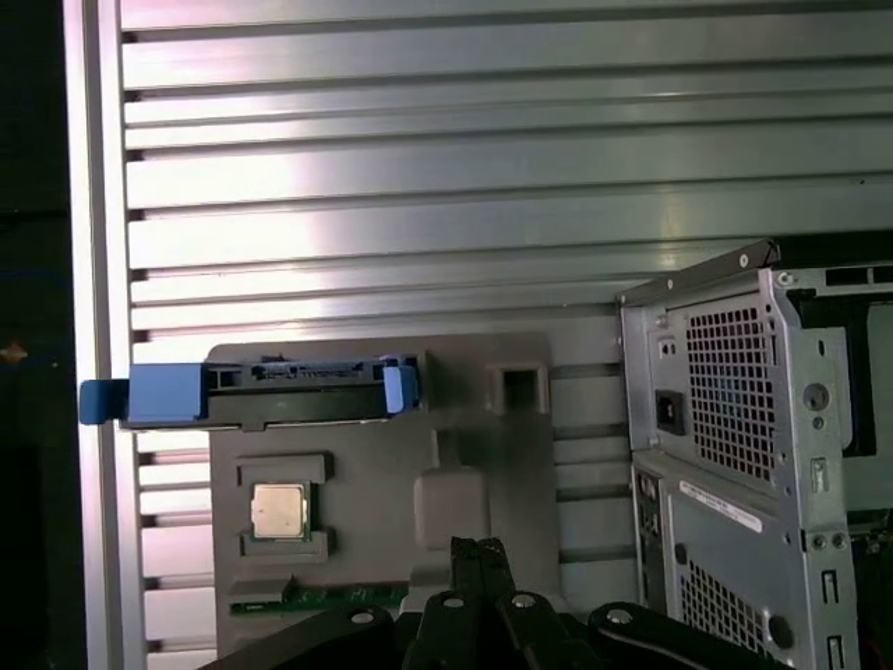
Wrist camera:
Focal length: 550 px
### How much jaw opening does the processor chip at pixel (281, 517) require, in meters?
0.034 meters.

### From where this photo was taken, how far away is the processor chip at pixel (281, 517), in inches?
13.1 inches.

